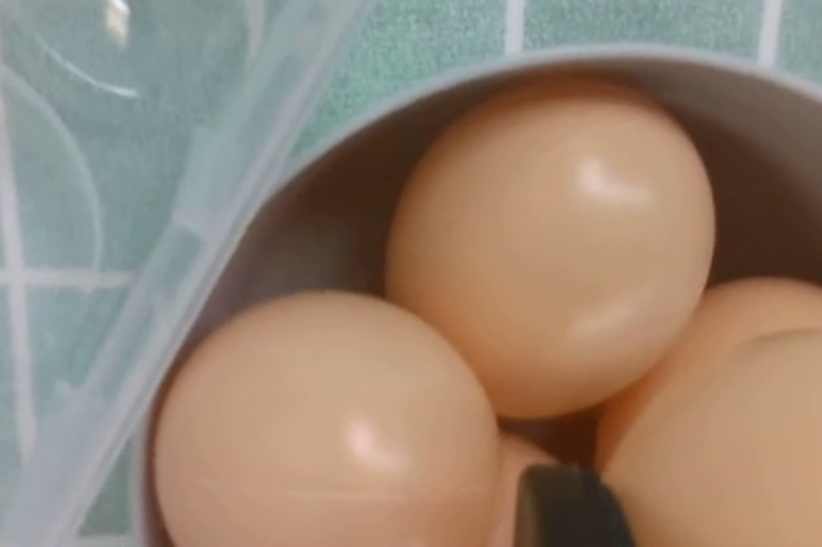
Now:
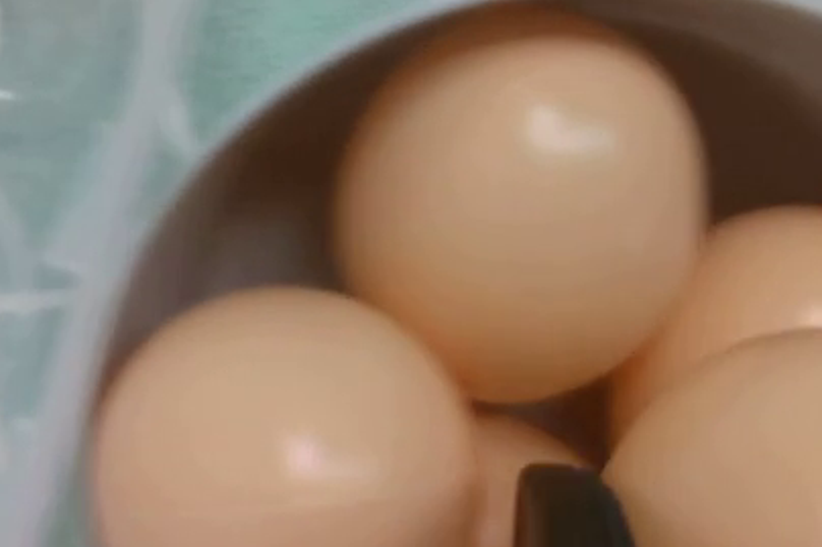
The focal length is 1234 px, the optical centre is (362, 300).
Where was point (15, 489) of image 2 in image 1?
[43, 453]
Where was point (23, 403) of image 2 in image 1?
[68, 374]
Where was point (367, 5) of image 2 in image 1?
[447, 64]
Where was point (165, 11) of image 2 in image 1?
[273, 40]
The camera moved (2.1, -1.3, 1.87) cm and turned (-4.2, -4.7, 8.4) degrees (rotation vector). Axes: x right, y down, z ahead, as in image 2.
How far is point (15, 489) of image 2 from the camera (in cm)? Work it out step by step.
Same point in image 1: (43, 453)
Lens distortion: small
Corrected for the turn = (43, 453) rotated by (4.2, 4.7, -8.4) degrees = (169, 397)
Shift in x = 169 − 15 = 154 px
Pixels from centre = 169 − 362 = -193 px
Depth = (focal length × move right − pixels from centre × move ahead) / shift = (1234 × 2.1 − (-193) × 1.87) / 154 = (2591.4 − (-360.91)) / 154 = 2952.31 / 154 = 19.2 cm
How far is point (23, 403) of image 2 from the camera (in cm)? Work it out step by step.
Same point in image 1: (68, 374)
Lens distortion: small
Corrected for the turn = (68, 374) rotated by (4.2, 4.7, -8.4) degrees = (181, 317)
Shift in x = 181 − 23 = 158 px
Pixels from centre = 181 − 362 = -181 px
Depth = (focal length × move right − pixels from centre × move ahead) / shift = (1234 × 2.1 − (-181) × 1.87) / 158 = (2591.4 − (-338.47)) / 158 = 2929.87 / 158 = 18.5 cm
